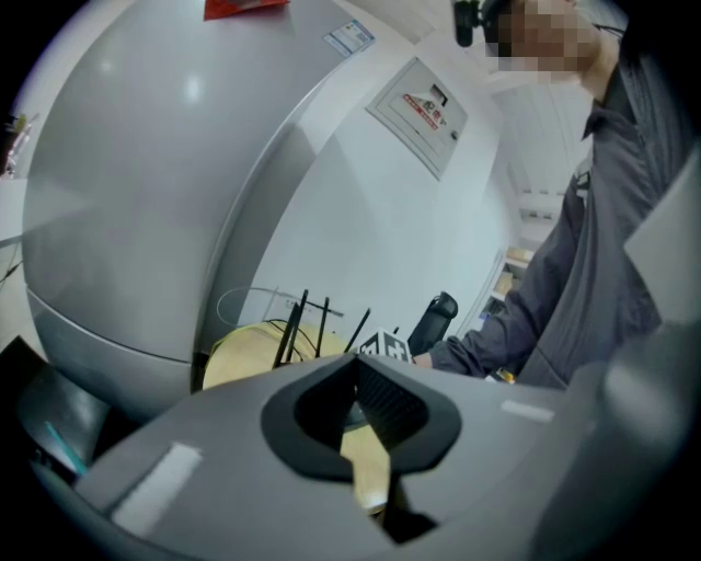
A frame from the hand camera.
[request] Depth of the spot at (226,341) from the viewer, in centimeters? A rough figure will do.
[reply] 33 cm.
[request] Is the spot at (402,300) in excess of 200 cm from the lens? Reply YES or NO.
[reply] NO.
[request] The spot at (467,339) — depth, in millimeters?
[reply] 270 mm.
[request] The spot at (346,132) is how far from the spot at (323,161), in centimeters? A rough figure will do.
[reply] 15 cm.
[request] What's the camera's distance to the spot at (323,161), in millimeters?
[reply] 490 mm.
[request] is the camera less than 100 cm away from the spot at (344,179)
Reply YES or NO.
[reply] YES.
